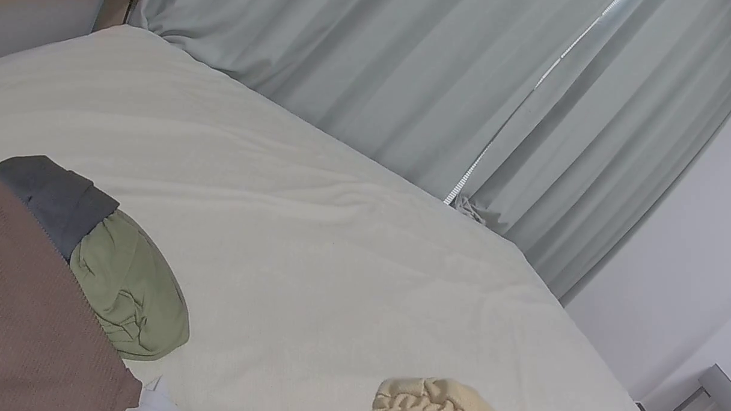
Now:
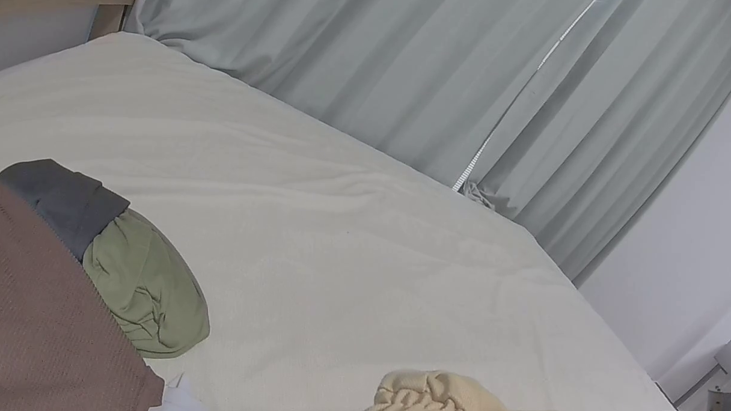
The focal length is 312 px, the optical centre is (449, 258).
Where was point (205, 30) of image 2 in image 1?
[209, 30]
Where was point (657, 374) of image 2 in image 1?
[639, 395]
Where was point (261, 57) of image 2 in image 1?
[261, 60]
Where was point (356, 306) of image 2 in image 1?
[337, 318]
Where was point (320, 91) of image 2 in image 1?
[318, 97]
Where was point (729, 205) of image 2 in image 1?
[719, 229]
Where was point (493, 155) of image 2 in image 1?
[486, 170]
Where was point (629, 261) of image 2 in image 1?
[617, 281]
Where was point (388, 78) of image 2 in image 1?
[386, 89]
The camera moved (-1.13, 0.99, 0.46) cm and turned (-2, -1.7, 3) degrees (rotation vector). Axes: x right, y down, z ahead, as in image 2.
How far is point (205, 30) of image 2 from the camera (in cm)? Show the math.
In image 1: (209, 30)
Lens distortion: too large to triangulate
Depth ≈ 67.1 cm
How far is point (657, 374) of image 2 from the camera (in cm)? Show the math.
In image 1: (639, 395)
Lens distortion: too large to triangulate
Depth ≈ 189.1 cm
